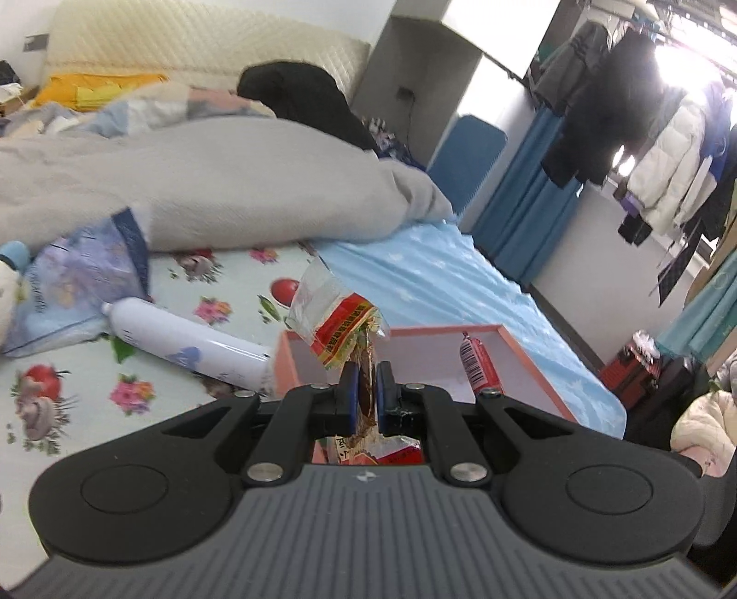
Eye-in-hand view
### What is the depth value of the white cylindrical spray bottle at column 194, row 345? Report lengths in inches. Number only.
14.0

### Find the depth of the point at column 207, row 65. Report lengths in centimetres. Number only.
132.9

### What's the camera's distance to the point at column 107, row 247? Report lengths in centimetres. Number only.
35.1

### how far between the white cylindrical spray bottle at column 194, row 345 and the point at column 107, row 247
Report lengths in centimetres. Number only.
18.3

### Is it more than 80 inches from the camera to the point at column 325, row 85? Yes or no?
no

